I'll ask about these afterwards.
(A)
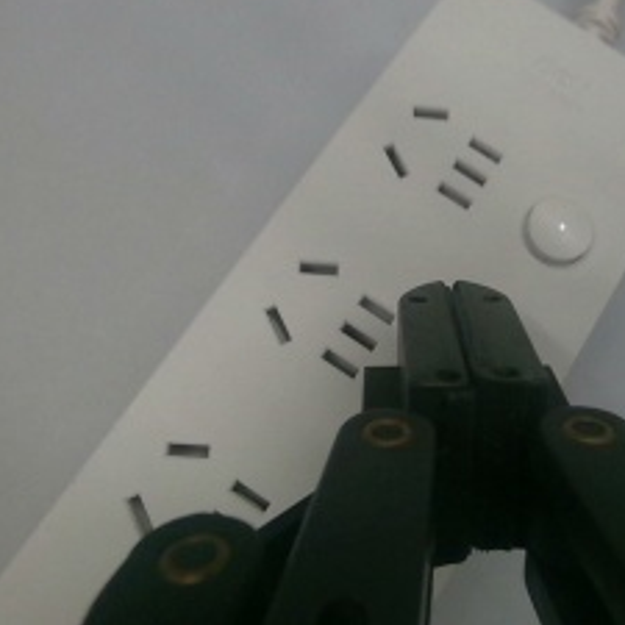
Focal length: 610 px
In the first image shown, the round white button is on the right.
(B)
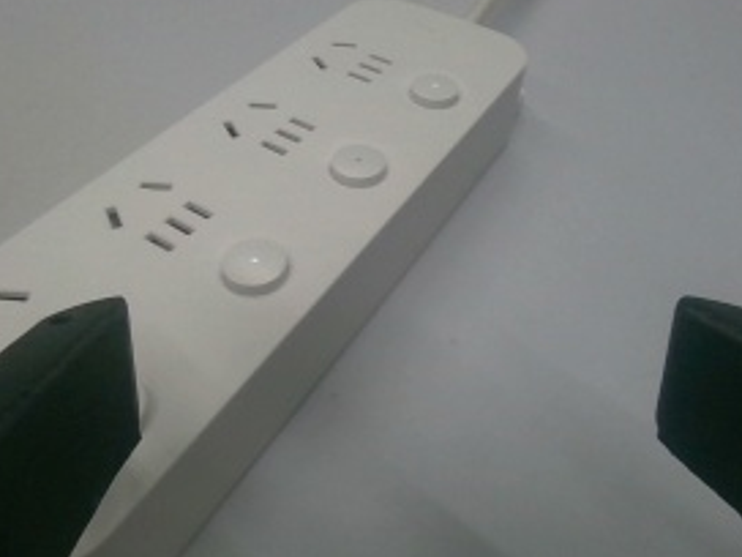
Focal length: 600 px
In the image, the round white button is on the left.
